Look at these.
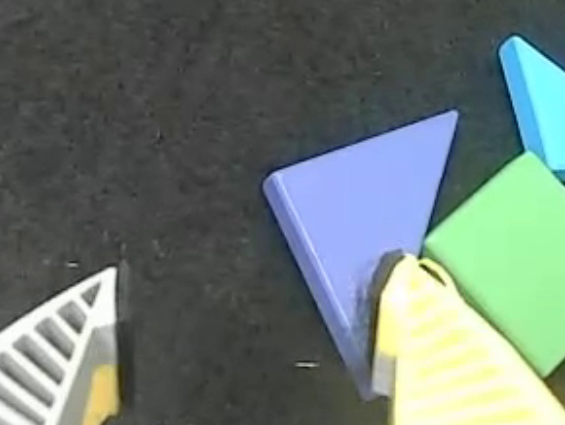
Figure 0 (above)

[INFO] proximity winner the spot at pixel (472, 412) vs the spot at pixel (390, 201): The spot at pixel (472, 412).
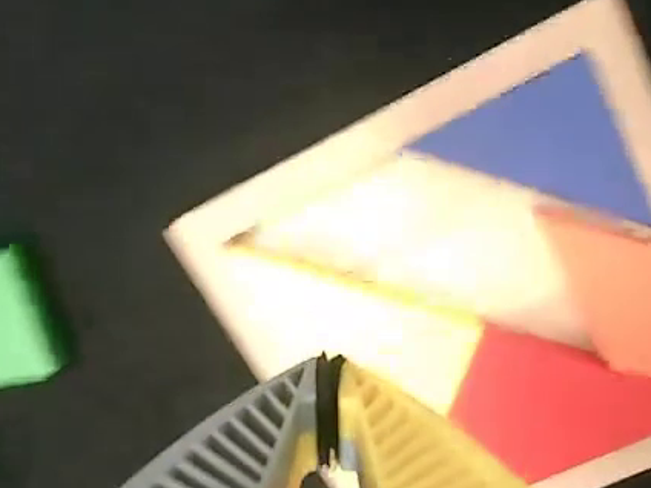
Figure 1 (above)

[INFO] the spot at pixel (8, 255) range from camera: 0.183 m.
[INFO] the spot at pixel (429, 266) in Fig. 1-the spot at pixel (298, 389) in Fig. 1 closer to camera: The spot at pixel (298, 389) in Fig. 1.
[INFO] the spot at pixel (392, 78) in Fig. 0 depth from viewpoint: 0.206 m.
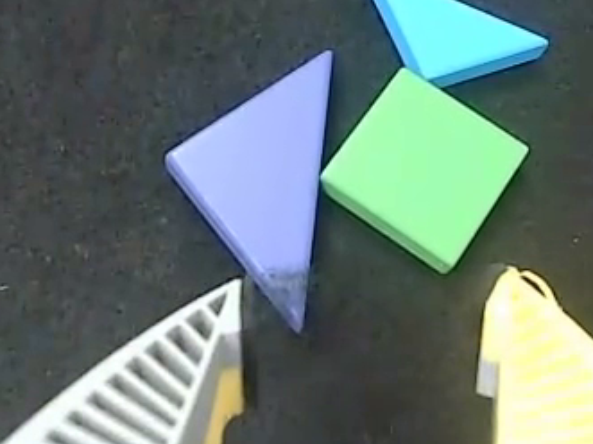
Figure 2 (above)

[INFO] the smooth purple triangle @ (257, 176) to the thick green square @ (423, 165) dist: 0.037 m.
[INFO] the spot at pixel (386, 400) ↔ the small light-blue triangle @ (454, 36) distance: 0.085 m.
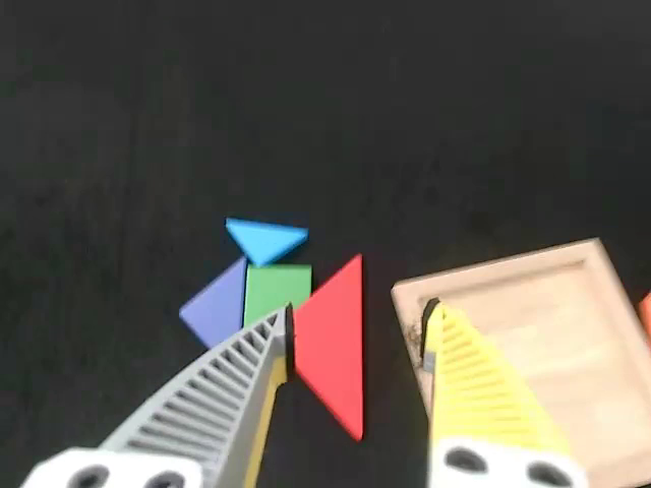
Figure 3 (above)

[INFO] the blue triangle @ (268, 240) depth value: 0.258 m.
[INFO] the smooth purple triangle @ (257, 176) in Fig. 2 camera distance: 0.176 m.
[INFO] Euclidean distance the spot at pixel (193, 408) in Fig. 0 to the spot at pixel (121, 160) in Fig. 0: 0.052 m.
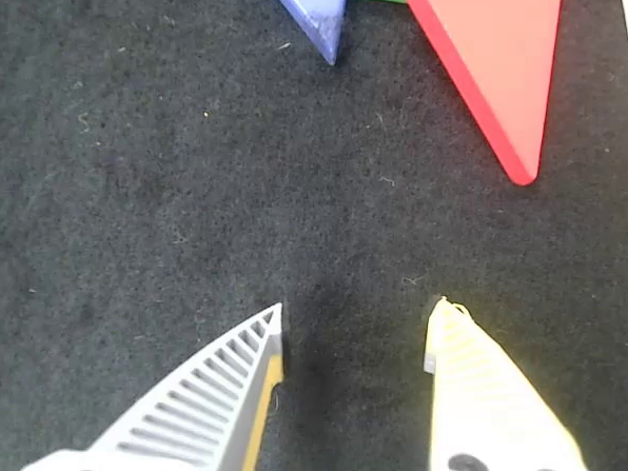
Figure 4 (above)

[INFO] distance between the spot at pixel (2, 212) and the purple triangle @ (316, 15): 0.109 m.
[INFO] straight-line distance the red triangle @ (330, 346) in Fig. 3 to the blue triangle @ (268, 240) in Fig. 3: 0.068 m.
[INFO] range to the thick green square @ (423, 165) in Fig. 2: 0.180 m.
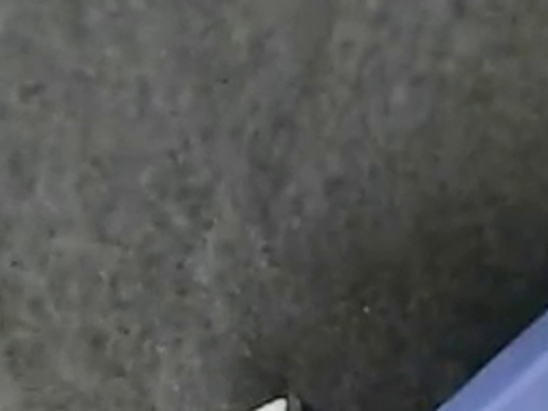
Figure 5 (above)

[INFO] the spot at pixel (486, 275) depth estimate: 0.100 m.
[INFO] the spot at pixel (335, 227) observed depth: 0.099 m.
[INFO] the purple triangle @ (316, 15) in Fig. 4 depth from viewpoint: 0.139 m.
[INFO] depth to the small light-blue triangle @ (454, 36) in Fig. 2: 0.192 m.
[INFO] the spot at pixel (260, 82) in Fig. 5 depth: 0.094 m.
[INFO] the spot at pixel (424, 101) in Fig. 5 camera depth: 0.093 m.
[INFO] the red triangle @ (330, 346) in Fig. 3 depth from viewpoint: 0.238 m.
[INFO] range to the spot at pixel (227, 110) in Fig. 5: 0.095 m.
